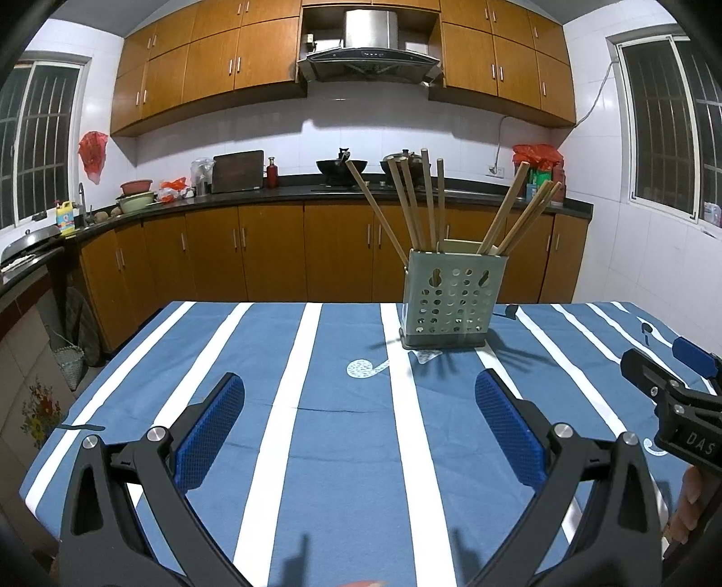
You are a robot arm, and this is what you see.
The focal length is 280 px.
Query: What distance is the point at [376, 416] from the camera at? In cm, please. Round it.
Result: It's about 28 centimeters away.
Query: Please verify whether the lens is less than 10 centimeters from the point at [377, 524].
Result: No.
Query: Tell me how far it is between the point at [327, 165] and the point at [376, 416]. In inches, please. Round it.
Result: Just about 62 inches.
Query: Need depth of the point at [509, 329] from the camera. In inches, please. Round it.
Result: 17 inches or so.
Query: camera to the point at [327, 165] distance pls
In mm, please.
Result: The depth is 1551 millimeters.
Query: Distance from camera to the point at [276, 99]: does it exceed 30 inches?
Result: Yes.
